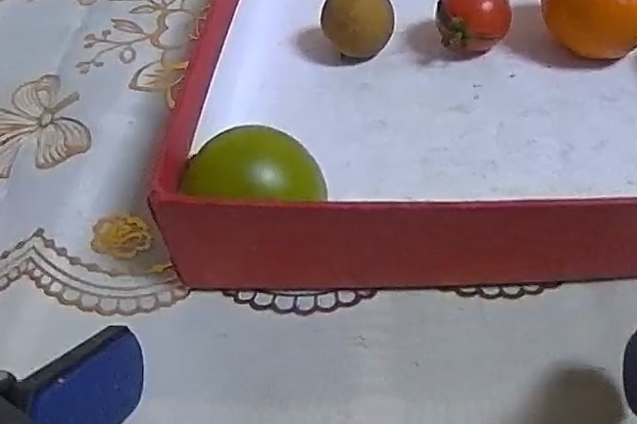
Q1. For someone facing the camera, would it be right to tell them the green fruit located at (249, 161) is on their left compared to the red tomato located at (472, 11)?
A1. no

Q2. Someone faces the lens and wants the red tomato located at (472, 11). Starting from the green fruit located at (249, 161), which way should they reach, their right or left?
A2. left

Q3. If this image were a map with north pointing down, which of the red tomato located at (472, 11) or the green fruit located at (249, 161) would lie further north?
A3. the green fruit

